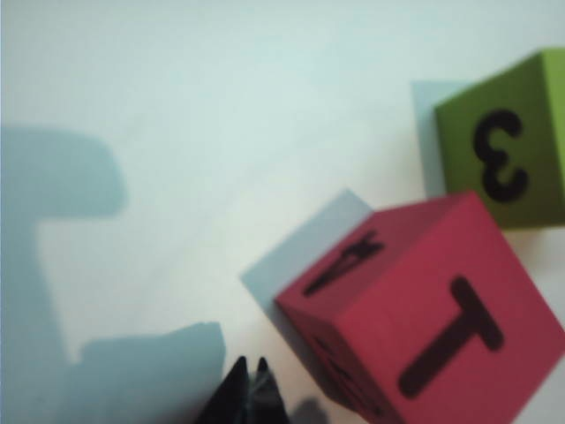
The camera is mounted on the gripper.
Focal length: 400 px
Depth order question: does the surface at column 27, row 399 come after the surface at column 303, row 119 going away from the camera? Answer yes or no. Answer: No
Quick sanity check: the surface at column 296, row 336 more than 90 millimetres out from the camera? Answer yes or no. Answer: Yes
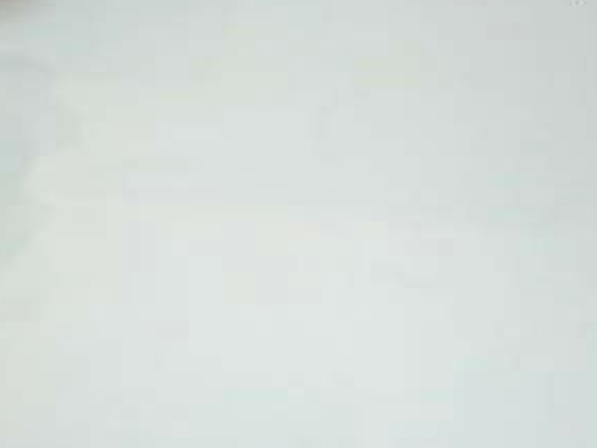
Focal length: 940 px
Depth order question: does the surface at column 285, row 9 come after the surface at column 90, row 113 going away from the camera? Answer yes or no. Answer: Yes
Quick sanity check: the surface at column 450, row 75 more than 200 millimetres out from the camera? Answer yes or no. Answer: Yes
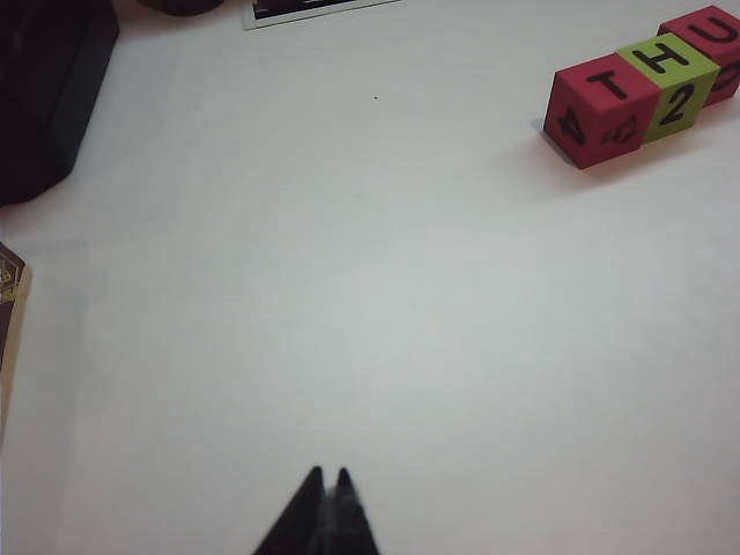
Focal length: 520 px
Depth order question: does the surface at column 486, row 509 come after the surface at column 192, row 389 going away from the camera? Answer yes or no. Answer: No
Quick sanity check: the surface at column 461, row 374 more than 200 millimetres out from the camera? Answer yes or no. Answer: Yes
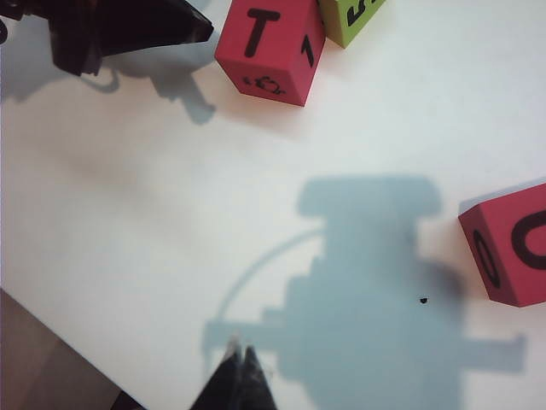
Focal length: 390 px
Depth order question: does the surface at column 406, row 323 come after the surface at column 327, row 95 going away from the camera? Answer yes or no. Answer: No
Quick sanity check: the surface at column 462, row 299 more than 130 millimetres out from the camera? Answer yes or no. Answer: Yes
